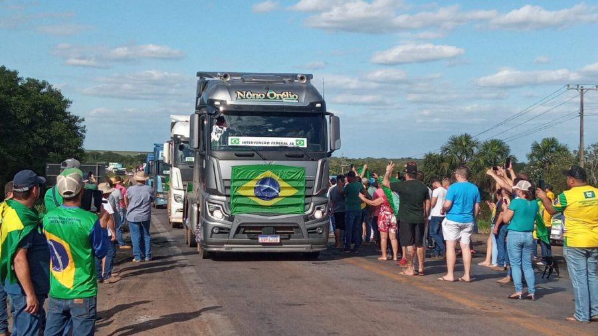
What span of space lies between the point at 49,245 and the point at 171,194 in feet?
65.1

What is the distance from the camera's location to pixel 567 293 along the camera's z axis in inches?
446

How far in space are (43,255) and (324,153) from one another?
8913 mm

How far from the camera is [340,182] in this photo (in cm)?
1781

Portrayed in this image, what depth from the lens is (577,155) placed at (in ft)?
202

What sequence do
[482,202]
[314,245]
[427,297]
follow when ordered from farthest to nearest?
[482,202] → [314,245] → [427,297]

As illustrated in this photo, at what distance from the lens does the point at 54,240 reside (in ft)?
19.1

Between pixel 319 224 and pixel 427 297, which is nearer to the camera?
pixel 427 297

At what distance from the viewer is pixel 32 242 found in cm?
614

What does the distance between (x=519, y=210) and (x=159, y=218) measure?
24418 mm

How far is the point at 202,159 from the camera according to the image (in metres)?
15.2

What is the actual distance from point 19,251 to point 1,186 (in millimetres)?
60659

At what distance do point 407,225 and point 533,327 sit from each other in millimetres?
4608

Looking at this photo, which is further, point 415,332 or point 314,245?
point 314,245

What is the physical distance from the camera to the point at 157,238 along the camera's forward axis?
847 inches

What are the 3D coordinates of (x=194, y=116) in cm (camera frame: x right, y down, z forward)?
(-213, -105, 1487)

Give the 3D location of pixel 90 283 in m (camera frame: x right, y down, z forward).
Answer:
(-1.68, 0.93, 5.87)

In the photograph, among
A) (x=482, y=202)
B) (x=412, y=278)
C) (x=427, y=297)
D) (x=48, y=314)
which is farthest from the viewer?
(x=482, y=202)

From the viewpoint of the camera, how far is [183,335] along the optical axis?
25.6 ft

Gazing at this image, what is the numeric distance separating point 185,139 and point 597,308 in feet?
51.1

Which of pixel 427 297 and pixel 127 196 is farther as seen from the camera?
pixel 127 196

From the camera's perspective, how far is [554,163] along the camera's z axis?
6359 cm

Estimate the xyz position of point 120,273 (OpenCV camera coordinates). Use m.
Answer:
(-3.24, 1.93, 13.25)
